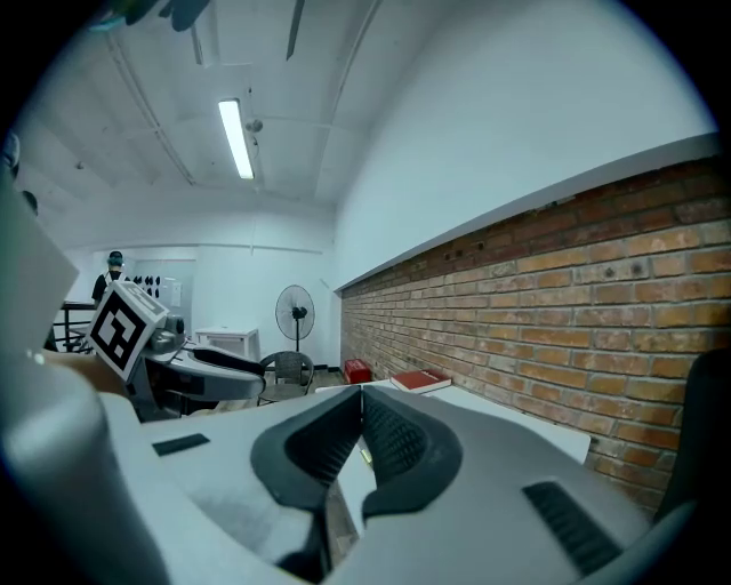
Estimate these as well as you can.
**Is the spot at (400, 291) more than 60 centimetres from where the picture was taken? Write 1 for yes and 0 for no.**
1

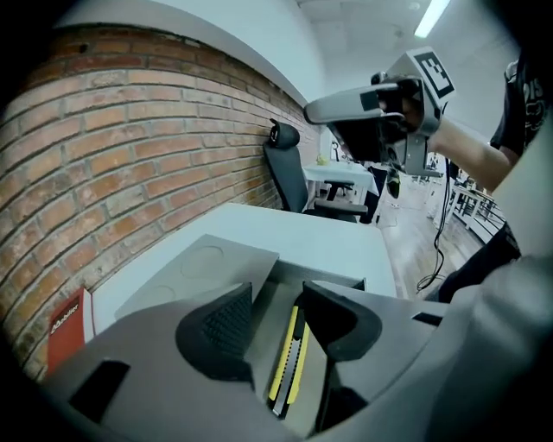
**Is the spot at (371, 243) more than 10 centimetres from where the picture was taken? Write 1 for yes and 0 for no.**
1

